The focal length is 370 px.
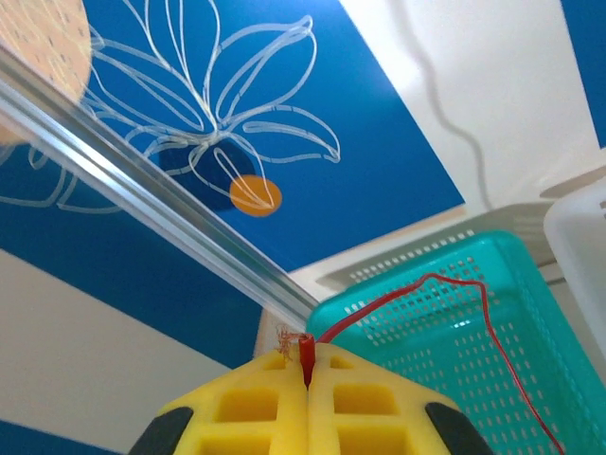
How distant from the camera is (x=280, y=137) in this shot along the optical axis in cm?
36.2

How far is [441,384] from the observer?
421 millimetres

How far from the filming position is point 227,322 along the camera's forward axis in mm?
453

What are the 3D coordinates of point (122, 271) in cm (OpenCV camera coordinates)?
(-18.0, 4.4, 36.9)

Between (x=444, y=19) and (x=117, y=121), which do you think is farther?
(x=117, y=121)

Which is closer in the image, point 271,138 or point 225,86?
point 225,86

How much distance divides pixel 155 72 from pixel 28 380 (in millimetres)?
267

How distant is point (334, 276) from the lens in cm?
51.7

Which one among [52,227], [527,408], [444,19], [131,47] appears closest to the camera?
[444,19]

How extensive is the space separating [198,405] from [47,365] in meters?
0.300

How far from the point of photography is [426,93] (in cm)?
31.5

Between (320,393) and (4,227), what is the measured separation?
1.122 feet

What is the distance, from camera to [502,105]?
0.315 meters

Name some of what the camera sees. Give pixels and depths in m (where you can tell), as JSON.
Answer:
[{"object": "red wire", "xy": [409, 288]}, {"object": "teal basket", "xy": [425, 356], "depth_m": 0.451}]

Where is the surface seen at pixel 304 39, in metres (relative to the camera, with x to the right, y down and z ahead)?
(0.001, -0.148, 0.293)

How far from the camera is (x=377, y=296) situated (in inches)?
17.56

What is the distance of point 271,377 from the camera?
74 millimetres

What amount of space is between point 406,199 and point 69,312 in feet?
1.116
